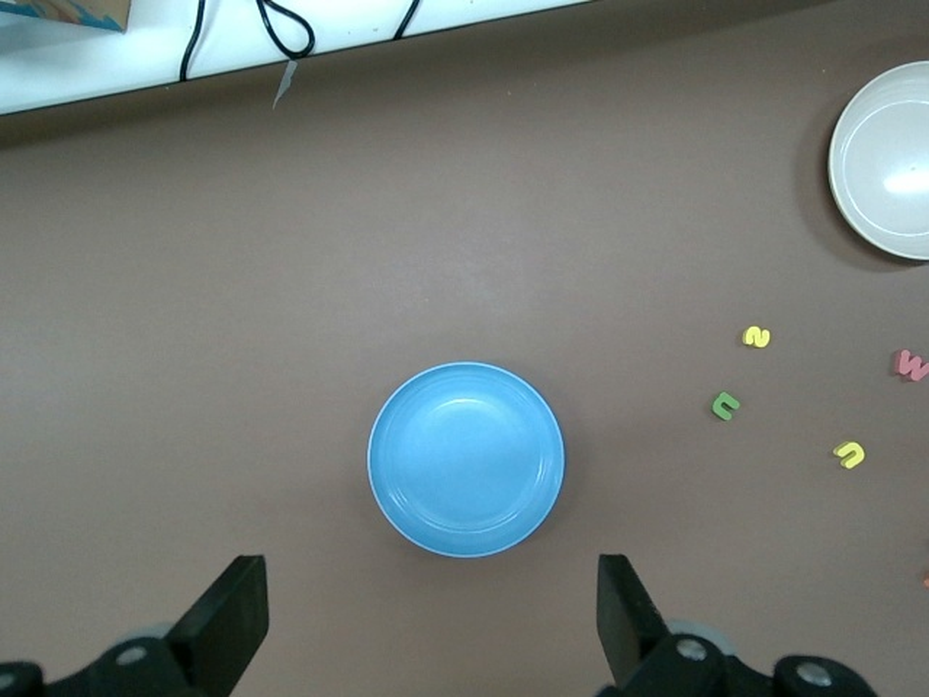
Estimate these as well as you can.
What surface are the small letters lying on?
A plain brownish-grey surface

Find the left/right offset of the blue plate located at (x=465, y=459) relative to the tips of the gripper. (Unit: centimeters)
0.6 centimeters right

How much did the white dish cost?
The photo can't tell me that.

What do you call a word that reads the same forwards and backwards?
It is called a palindrome.

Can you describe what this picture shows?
A blue plate, part of a white dish and a few small colourful letters sit on a brownish-grey surface, with two black gripper fingers at the bottom and black cords at the top.

